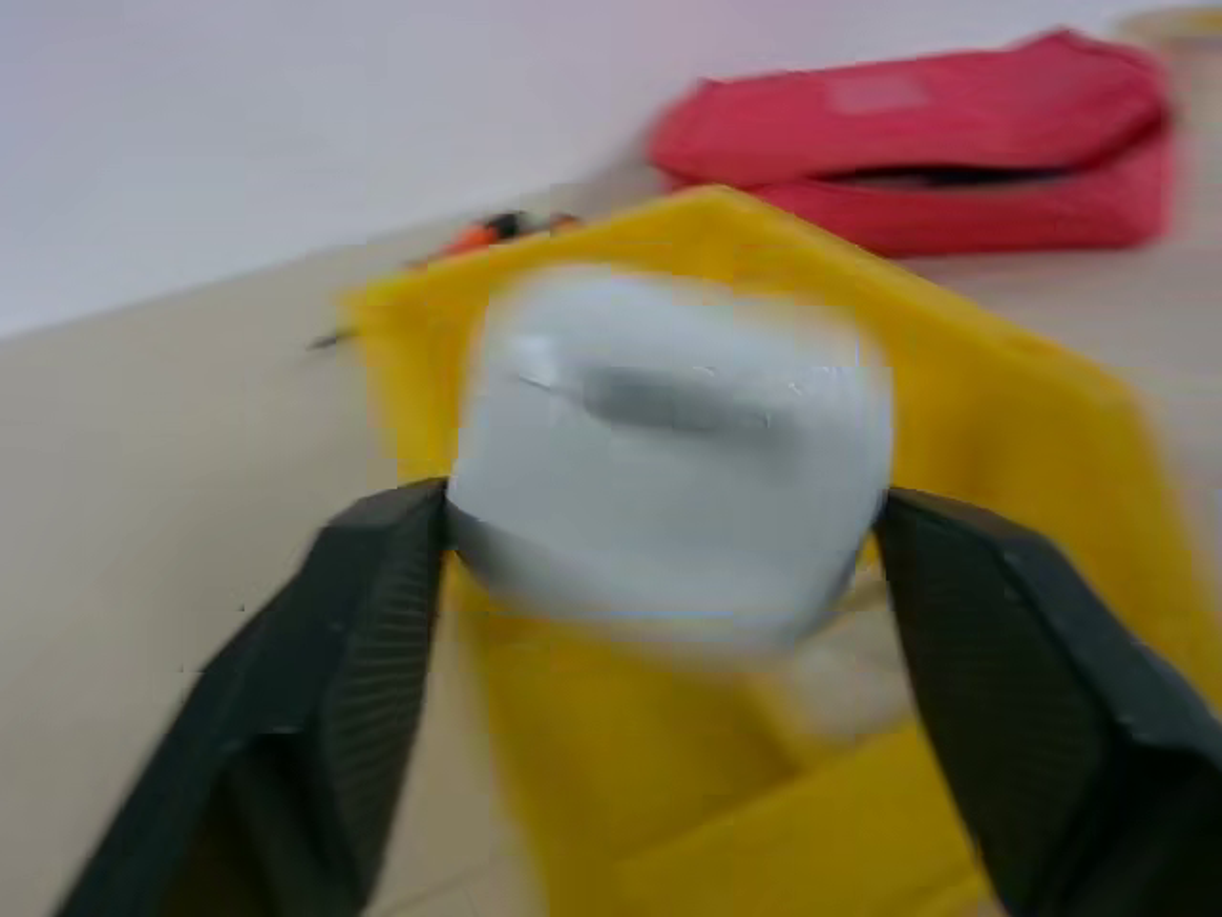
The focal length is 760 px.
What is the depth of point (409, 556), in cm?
8.2
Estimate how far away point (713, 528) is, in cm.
9.0
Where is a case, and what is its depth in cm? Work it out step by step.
Position in the image: (669, 461)
Edge pixels: (461, 426), (879, 506)
Size in the image = sqrt((879 - 461)^2 + (506 - 426)^2) = 426 px
Physical size ≈ 5.1 cm
Distance = focal length * physical size / size in the image = 760 * 5.1 / 426 = 9.1 cm
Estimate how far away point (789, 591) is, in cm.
8.9
